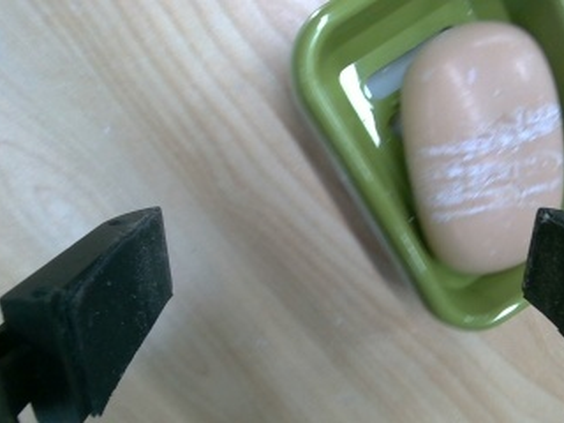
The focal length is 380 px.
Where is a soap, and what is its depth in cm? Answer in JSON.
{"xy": [480, 103], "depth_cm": 12.7}
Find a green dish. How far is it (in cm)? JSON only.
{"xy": [360, 32], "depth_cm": 13.5}
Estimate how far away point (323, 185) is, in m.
0.163
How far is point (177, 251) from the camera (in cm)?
16.1
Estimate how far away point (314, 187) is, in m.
0.162
